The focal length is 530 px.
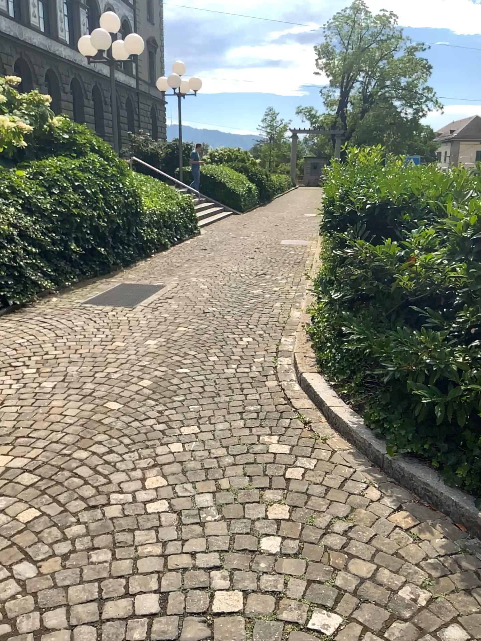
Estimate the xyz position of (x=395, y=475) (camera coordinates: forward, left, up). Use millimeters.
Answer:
(2588, -759, -788)

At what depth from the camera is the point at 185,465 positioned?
2754 mm

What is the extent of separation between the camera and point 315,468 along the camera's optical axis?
270 cm

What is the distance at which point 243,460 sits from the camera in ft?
9.18

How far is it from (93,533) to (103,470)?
513 mm

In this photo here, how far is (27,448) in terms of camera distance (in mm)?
2889

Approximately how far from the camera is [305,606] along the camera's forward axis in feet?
5.94

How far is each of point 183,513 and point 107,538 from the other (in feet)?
1.11

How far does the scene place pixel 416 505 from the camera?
2355 millimetres

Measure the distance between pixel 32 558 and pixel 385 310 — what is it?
231 centimetres

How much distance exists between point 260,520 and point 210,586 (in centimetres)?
43

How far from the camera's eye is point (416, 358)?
276cm

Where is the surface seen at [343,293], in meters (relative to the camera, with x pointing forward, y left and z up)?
(3.81, -0.74, 0.15)

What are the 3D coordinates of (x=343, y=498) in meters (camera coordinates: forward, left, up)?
(2.43, -0.47, -0.84)

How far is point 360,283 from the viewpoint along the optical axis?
3.63 m

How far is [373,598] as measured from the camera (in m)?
1.84

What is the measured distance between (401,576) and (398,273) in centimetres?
165
